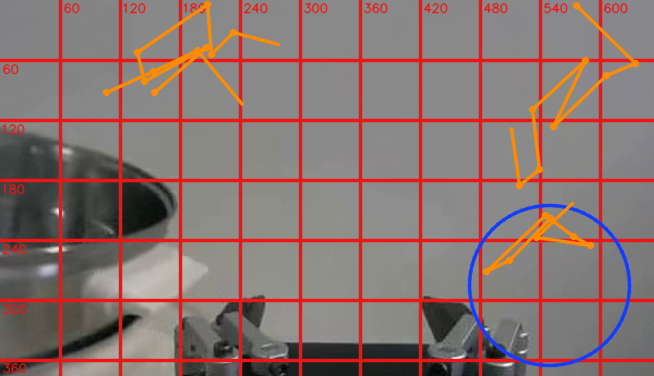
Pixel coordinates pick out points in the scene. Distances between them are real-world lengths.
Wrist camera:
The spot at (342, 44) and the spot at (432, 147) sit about 16.9 cm from each other.
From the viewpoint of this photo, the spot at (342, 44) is 51.3 cm away.
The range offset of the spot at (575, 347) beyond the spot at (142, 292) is 27.7 cm.
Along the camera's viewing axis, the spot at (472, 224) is 52.0 cm out.
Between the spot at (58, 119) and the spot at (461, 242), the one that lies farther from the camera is the spot at (58, 119).
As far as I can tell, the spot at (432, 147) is 51.3 cm from the camera.
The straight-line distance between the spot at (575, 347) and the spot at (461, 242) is 20.5 cm.
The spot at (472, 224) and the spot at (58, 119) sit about 60.8 cm from each other.
